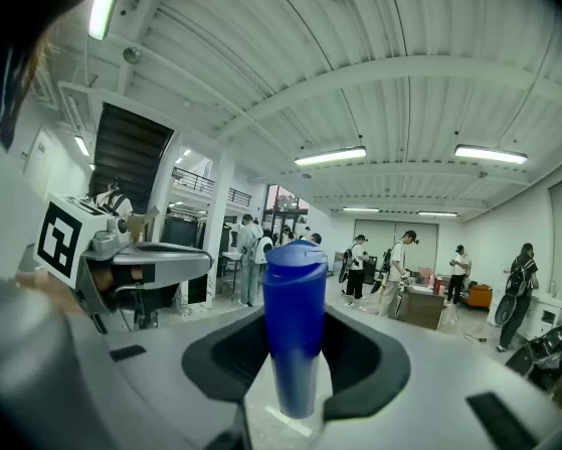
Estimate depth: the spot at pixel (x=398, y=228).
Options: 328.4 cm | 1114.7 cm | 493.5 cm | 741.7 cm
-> 493.5 cm
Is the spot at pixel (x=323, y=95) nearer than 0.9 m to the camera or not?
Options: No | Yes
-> No
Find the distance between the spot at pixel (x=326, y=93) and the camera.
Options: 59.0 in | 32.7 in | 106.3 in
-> 59.0 in
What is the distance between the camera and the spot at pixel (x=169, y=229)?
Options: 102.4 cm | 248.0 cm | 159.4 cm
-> 248.0 cm
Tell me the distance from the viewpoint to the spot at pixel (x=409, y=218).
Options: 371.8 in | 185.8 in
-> 185.8 in
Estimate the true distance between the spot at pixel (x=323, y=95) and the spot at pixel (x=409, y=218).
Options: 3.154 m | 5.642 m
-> 5.642 m
